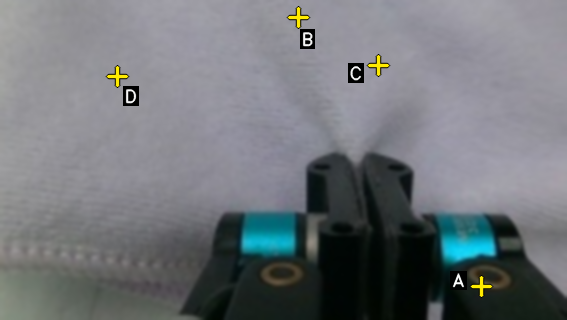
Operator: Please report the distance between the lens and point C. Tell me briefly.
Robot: Roughly 0.107 m from the viewpoint.
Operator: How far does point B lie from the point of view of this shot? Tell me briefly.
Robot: Maybe 0.109 m.
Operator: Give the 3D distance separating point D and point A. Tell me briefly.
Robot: About 0.084 m, straight-line.
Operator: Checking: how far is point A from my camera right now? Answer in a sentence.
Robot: It's roughly 0.068 m from the lens.
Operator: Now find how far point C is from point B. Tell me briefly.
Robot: Straight line: 0.020 m.
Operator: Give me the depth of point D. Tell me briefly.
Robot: Roughly 0.110 m from the viewpoint.
